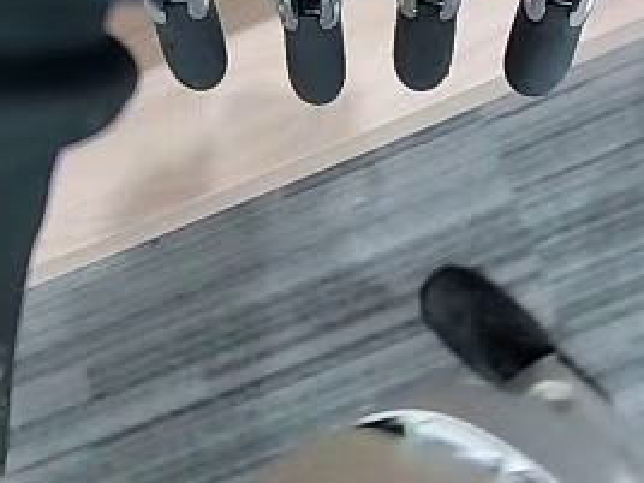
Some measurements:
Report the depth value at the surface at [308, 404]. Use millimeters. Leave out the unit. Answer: 651
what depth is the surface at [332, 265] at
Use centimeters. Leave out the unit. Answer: 65.7
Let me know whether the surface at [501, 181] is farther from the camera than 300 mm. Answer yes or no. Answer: yes
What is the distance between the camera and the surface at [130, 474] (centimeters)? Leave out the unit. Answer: 65.9
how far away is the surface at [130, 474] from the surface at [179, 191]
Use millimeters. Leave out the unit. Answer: 257
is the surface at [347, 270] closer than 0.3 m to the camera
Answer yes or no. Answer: no
